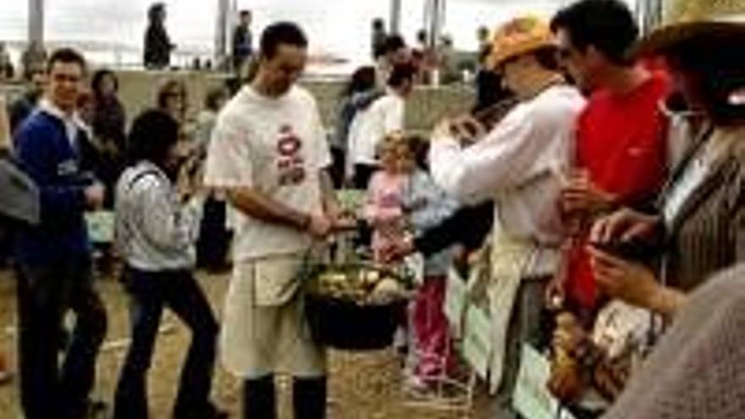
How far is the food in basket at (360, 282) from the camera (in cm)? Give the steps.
Edges: (314, 275), (410, 296)
Actual span ~ 33.5 cm
Apparent span = sqrt((410 - 314)**2 + (296 - 275)**2) = 98 px
Focal length ~ 1580 px
Distance = focal length * actual span / apparent span = 1580 * 33.5 / 98 = 540.1 cm
